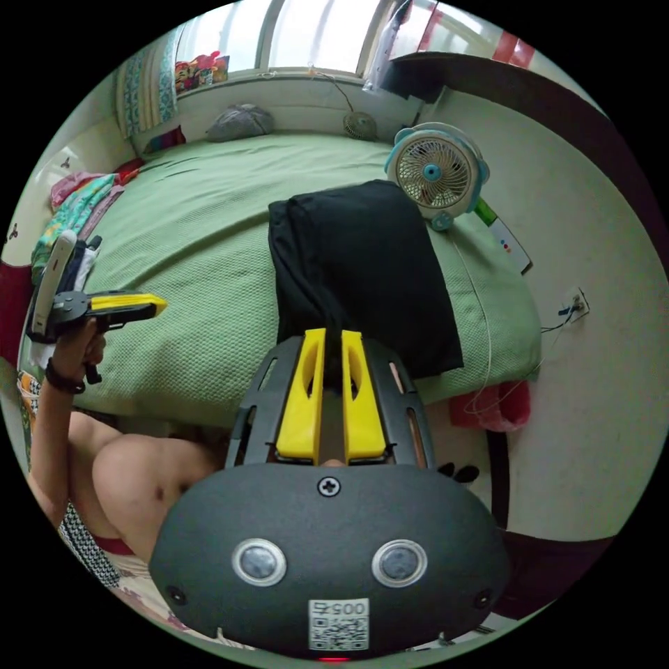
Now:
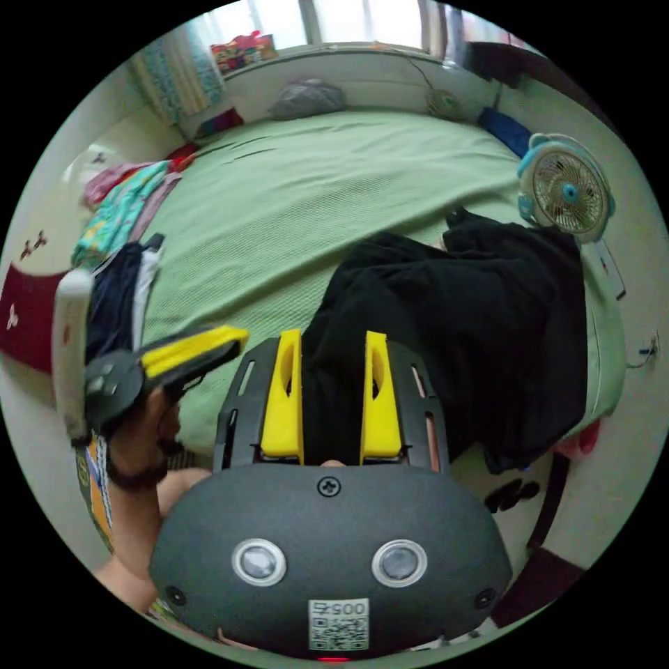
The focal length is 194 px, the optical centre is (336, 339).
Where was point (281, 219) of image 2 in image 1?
[179, 223]
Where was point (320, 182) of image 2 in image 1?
[214, 195]
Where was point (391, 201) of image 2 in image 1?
[259, 204]
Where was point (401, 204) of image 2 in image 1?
[265, 205]
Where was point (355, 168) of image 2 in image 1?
[244, 183]
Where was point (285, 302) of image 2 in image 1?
[165, 277]
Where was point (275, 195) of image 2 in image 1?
[181, 206]
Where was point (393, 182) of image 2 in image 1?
[267, 191]
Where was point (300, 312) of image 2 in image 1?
[173, 282]
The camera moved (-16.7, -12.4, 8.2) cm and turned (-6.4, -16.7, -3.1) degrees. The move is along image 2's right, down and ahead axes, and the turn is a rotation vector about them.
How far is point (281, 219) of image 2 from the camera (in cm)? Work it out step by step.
Match in image 1: (179, 223)
Lens distortion: too large to triangulate
Depth ≈ 33.0 cm
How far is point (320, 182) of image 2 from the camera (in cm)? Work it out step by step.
Match in image 1: (214, 195)
Lens distortion: too large to triangulate
Depth ≈ 35.2 cm
